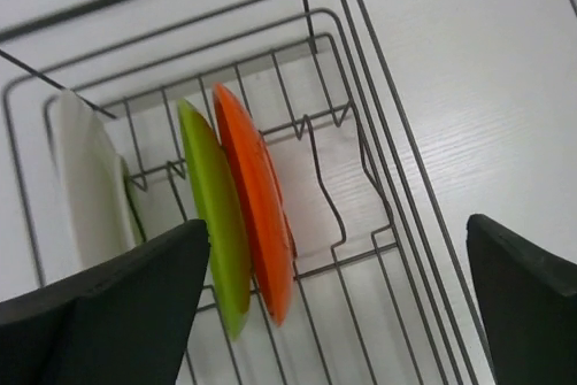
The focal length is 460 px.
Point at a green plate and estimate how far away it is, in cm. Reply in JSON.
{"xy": [214, 187], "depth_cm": 21.8}
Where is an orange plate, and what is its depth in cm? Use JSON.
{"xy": [270, 236], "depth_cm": 21.6}
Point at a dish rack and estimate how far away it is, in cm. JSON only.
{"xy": [377, 354], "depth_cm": 33.2}
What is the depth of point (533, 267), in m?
0.098
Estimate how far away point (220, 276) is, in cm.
21.8
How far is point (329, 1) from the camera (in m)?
0.378
